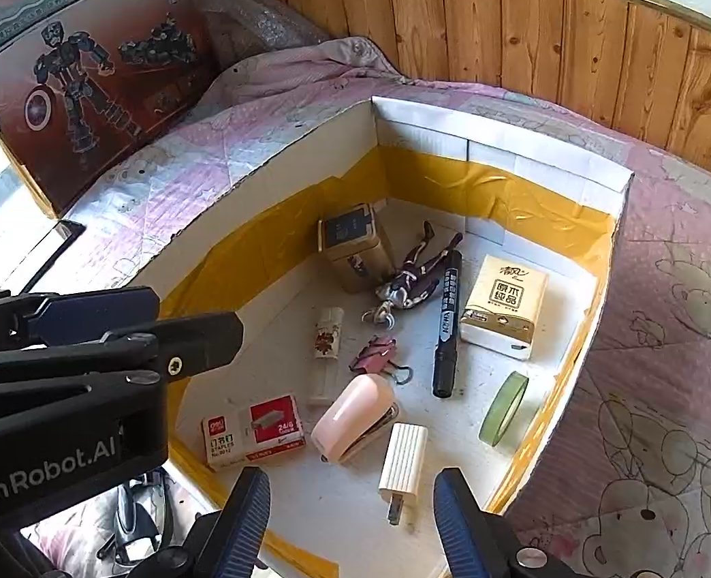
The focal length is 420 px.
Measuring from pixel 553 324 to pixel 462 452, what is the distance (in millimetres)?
129

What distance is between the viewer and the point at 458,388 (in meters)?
0.279

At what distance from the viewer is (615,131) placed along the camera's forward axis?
512 millimetres

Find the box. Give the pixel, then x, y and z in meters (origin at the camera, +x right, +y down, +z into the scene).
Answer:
(494, 187), at (0.114, -0.087, 0.328)

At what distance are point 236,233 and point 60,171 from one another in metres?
0.524

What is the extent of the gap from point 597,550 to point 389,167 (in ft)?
1.158

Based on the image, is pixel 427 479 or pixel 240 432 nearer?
pixel 427 479

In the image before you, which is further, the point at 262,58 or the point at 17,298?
the point at 262,58

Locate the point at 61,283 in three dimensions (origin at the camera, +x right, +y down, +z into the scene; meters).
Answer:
(-0.383, -0.025, 0.455)

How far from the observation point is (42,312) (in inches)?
4.59

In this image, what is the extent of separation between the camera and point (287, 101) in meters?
0.656

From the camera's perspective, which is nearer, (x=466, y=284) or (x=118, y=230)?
(x=466, y=284)

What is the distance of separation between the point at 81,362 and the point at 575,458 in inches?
10.75

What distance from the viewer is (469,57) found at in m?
0.593

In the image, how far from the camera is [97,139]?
607 mm

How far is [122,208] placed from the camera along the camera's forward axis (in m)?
0.536

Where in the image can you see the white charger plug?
[404, 461]

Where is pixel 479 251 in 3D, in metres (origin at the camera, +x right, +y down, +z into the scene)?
(0.110, -0.036, 0.364)

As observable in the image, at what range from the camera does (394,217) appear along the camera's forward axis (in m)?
0.405
